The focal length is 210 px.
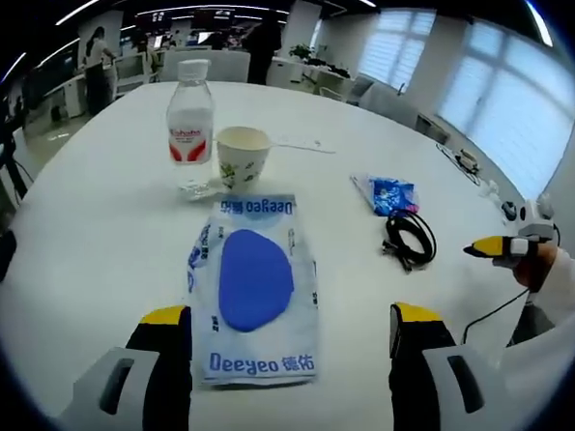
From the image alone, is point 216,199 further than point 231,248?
Yes

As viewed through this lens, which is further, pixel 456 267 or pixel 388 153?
pixel 388 153

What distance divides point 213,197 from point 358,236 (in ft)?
0.704

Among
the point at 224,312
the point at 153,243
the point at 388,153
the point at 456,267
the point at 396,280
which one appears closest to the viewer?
the point at 224,312

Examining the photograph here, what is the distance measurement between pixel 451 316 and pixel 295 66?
10.761ft

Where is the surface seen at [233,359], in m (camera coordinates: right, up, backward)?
(-0.045, -0.118, -0.134)

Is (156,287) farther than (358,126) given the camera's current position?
No

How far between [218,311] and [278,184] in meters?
0.215

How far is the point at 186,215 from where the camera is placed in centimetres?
24.0

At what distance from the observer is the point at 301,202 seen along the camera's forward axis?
1.004 feet

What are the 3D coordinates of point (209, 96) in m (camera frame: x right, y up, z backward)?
(-0.084, 0.128, -0.181)

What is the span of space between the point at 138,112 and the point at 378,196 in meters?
0.663

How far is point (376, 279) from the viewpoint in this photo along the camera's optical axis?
239 mm

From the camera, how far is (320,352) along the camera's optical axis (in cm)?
16.5

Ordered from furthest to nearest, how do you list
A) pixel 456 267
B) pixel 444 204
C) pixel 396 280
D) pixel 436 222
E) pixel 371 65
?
pixel 371 65, pixel 444 204, pixel 436 222, pixel 456 267, pixel 396 280

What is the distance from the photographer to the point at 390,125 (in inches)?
35.25

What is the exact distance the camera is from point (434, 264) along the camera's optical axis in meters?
0.283

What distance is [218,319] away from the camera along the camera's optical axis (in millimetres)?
160

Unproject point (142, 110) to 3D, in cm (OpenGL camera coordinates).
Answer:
(-43.2, 31.3, -43.4)

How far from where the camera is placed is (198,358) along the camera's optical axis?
0.137 m

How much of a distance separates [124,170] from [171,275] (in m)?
0.230

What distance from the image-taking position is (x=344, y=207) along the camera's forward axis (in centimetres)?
32.2

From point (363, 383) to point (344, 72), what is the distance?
12.141ft
